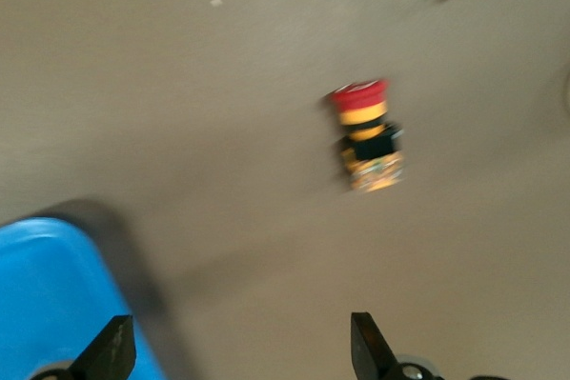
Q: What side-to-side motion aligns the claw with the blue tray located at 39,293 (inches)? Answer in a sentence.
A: With respect to the gripper tips, the lateral displacement of the blue tray located at 39,293 is 6.7 inches left.
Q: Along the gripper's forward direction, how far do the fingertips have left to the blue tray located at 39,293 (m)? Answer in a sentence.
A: The approach depth from the fingertips to the blue tray located at 39,293 is about 0.126 metres.
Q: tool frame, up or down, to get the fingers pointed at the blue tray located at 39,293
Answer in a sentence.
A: In gripper coordinates, pointing straight at the blue tray located at 39,293 requires the gripper to move down.
